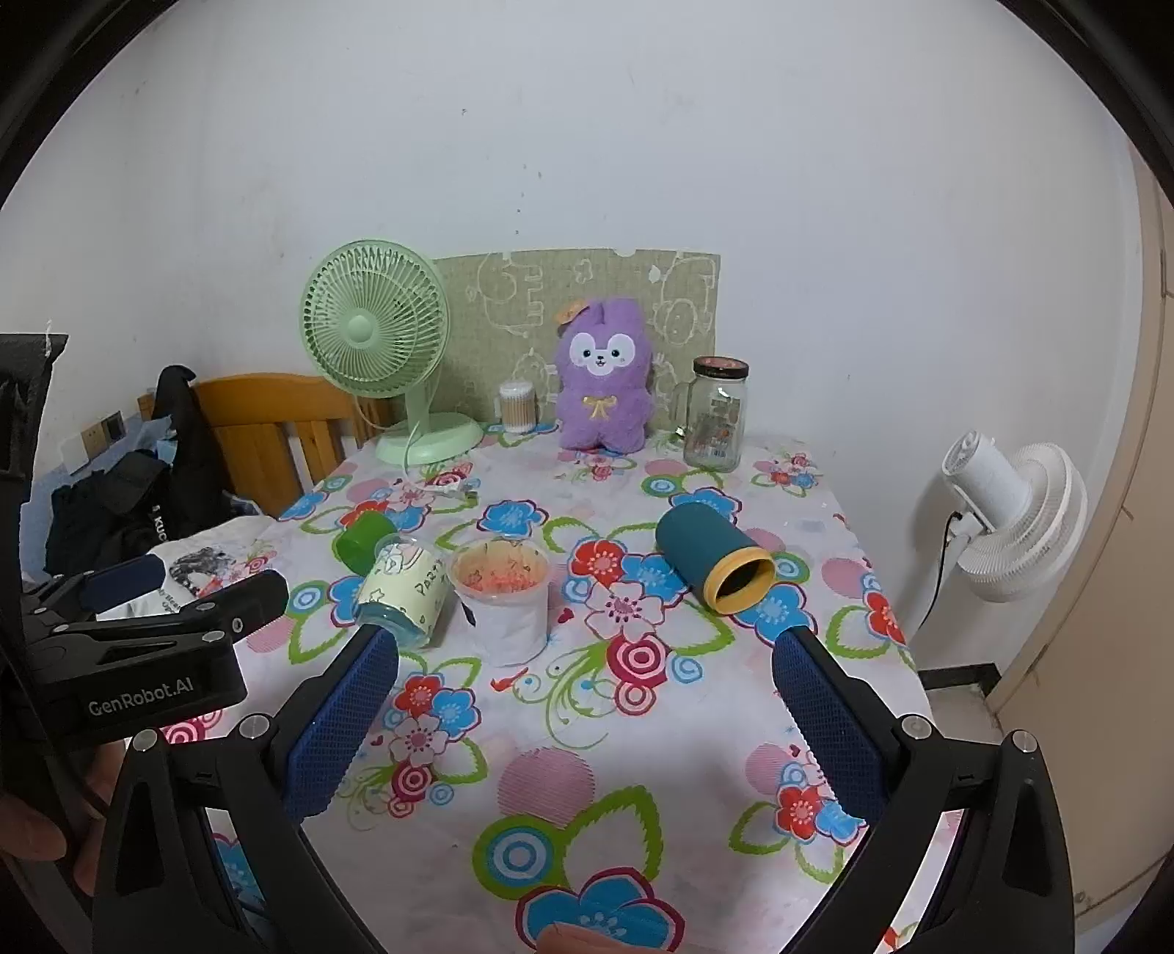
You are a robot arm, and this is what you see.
3D dist the purple plush toy at (605, 405) to the green fan at (373, 303) ... 33.8cm
the purple plush toy-the green fan closer to camera ... the green fan
the purple plush toy measured width ... 12.3cm
